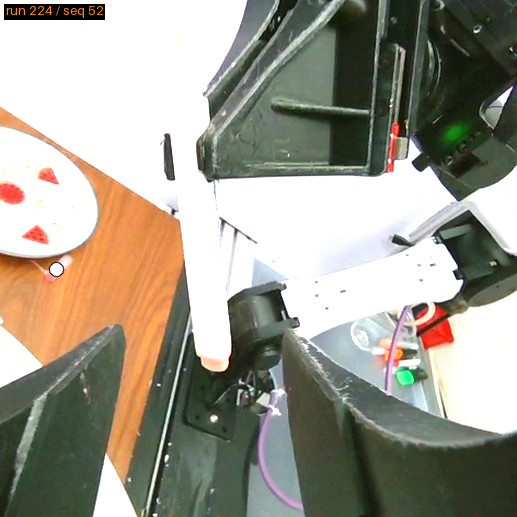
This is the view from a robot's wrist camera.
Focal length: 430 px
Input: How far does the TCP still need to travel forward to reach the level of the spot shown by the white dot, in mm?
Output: About 260 millimeters
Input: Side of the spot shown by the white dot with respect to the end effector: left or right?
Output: Left
